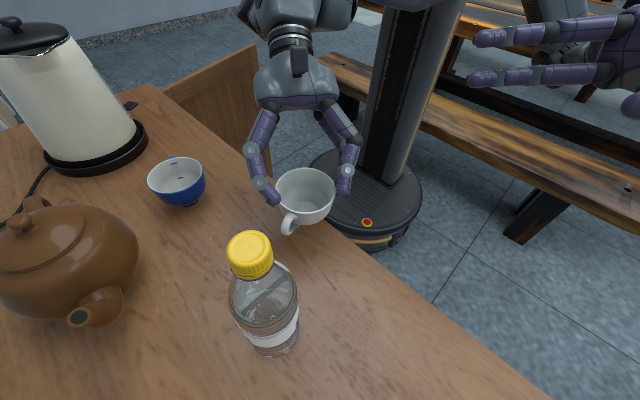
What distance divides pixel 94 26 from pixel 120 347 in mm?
3732

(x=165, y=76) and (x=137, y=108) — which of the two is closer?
(x=137, y=108)

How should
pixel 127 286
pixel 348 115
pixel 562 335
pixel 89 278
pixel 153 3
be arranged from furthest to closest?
pixel 153 3, pixel 348 115, pixel 562 335, pixel 127 286, pixel 89 278

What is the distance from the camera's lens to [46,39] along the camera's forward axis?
1.314ft

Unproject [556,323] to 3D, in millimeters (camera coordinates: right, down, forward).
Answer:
(1038, 542, 1172)

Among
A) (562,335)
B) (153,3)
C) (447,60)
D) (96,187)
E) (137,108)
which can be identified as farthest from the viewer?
(153,3)

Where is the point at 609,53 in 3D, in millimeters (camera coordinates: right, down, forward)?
(313, -158, 288)

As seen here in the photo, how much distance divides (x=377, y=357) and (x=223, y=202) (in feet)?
1.15

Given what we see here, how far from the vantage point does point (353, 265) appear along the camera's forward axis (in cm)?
41.8

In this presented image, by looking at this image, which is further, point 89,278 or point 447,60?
point 447,60

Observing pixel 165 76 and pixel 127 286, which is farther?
pixel 165 76

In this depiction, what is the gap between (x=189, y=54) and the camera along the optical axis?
2.81 m

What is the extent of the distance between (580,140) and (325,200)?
92.42 inches

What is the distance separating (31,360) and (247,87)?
1.01 meters

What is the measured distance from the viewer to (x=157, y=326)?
1.149ft

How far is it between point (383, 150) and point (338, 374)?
1018 mm

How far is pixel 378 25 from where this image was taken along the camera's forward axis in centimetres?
365.1

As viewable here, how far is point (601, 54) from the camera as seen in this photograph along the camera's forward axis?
296mm

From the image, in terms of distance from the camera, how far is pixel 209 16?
3460 mm

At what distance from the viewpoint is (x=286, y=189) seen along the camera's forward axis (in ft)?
1.38

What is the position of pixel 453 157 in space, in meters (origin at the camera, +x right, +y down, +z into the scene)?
(0.941, -0.300, 1.883)

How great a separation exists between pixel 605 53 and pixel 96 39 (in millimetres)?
3953

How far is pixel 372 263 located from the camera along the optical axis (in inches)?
16.58
